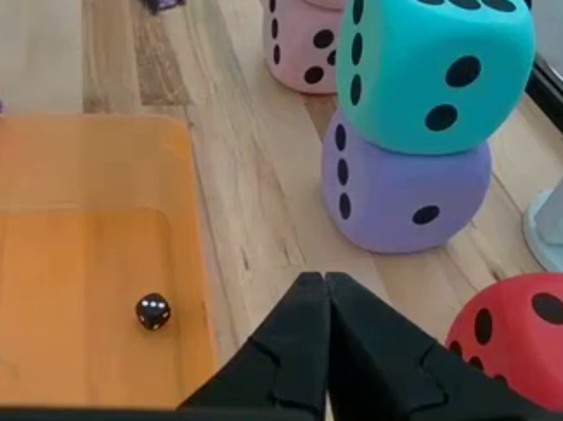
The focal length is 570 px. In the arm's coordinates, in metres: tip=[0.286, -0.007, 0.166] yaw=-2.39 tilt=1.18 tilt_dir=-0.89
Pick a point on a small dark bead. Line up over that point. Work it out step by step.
Small dark bead: pixel (155, 310)
Where the gripper would land: below the picture
Offset right in the picture ≈ -0.048 m
Offset up in the picture ≈ 0.108 m
Picture right, in the arm's axes = (cos(yaw), sin(yaw)) = (cos(-2.39), sin(-2.39)) = (-0.731, -0.683)
Picture up, in the arm's axes = (-sin(yaw), cos(yaw)) = (0.683, -0.731)
Move = offset right · picture right + offset up · picture up = -0.048 · (-0.731, -0.683) + 0.108 · (0.683, -0.731) = (0.109, -0.046) m
New position = tip + move = (0.286, -0.007) + (0.109, -0.046) = (0.395, -0.053) m
Distance to move = √(0.109² + (-0.046)²) = 0.118 m
Already lined up (within 0.02 m)? 0.118 ≥ 0.02, so no
